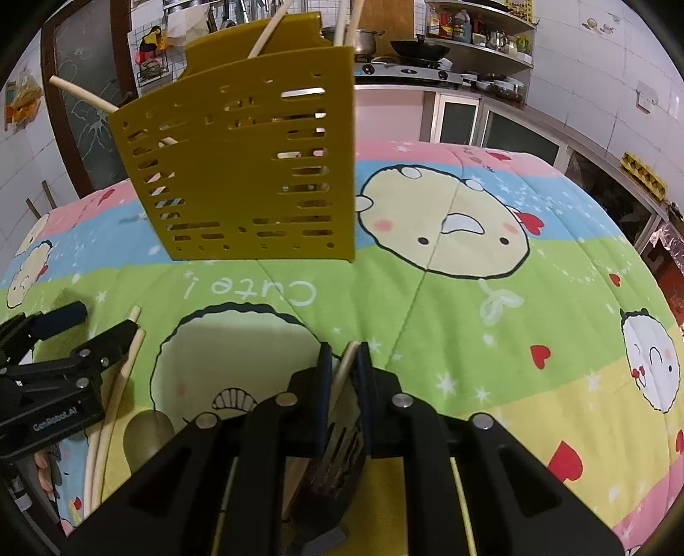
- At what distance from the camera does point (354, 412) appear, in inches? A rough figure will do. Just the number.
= 4
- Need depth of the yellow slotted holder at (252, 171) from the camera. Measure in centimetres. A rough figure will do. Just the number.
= 13
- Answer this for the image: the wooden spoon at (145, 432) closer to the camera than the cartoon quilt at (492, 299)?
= Yes
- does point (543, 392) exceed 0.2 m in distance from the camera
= No
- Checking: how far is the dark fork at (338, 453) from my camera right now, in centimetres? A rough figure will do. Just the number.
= 10
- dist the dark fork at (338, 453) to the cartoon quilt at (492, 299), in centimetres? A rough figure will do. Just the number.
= 12
